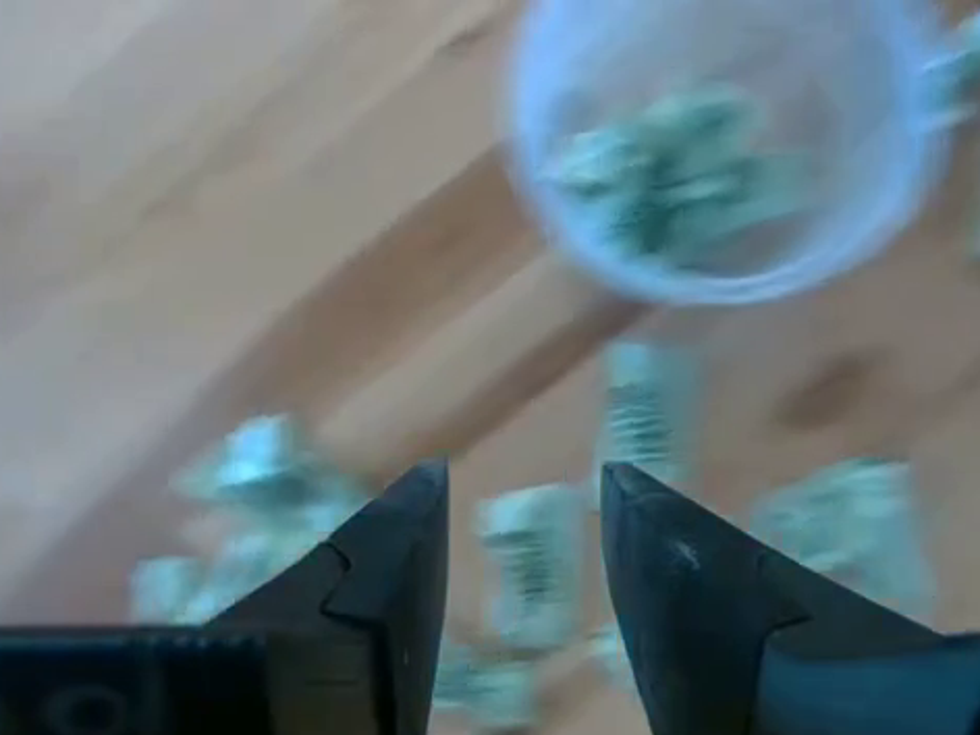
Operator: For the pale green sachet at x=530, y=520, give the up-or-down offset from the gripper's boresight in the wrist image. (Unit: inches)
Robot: Down 3.1 in.
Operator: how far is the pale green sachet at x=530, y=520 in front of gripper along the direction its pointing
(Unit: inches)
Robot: 4.8 in.
